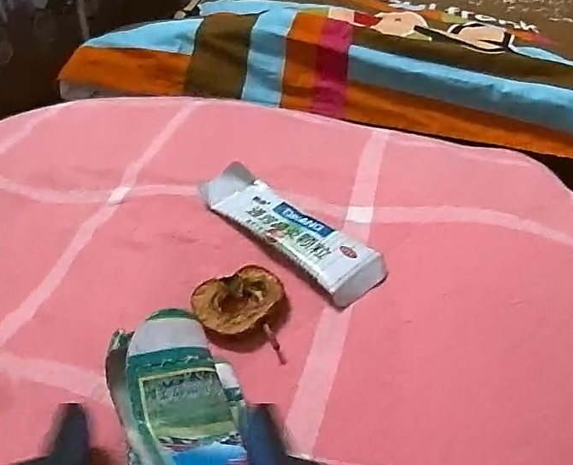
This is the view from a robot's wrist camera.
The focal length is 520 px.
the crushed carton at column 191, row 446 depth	10.1cm
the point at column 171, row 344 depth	12.2cm
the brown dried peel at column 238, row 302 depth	16.0cm
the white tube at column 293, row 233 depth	17.8cm
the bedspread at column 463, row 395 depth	13.1cm
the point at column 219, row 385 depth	11.7cm
